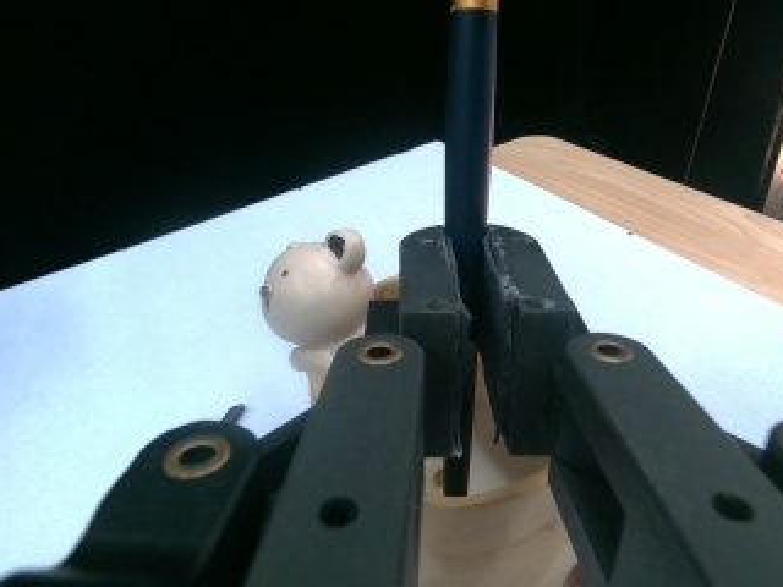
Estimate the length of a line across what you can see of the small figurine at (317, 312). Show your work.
Actual size ≈ 2.4 cm
Edges: (280, 335), (371, 282)
Size in pixels = √((371 - 280)² + (335 - 282)²) = 105 px
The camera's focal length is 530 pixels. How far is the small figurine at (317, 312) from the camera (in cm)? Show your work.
Depth = focal length × actual size / size in pixels = 530 × 2.4 / 105 = 12.1 cm
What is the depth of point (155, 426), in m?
0.219
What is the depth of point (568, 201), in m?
0.331
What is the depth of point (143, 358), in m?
0.256
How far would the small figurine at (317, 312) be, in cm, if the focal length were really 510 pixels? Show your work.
Depth = focal length × actual size / size in pixels = 510 × 2.4 / 105 = 11.7 cm
